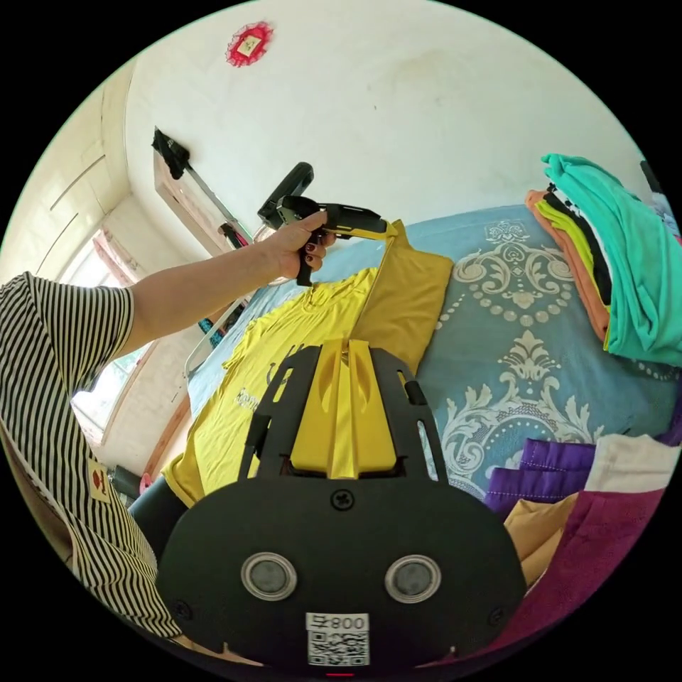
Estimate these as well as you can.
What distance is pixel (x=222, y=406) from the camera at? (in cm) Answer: Somewhere near 55.7cm.
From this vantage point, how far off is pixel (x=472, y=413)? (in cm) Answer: Estimated at 18.7cm.
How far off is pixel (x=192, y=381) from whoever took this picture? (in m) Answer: Estimated at 1.033m.
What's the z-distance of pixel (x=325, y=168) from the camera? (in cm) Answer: 61.3cm, roughly.
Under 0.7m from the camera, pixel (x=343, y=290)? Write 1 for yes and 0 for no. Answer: 1
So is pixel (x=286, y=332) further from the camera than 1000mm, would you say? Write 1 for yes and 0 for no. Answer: 0
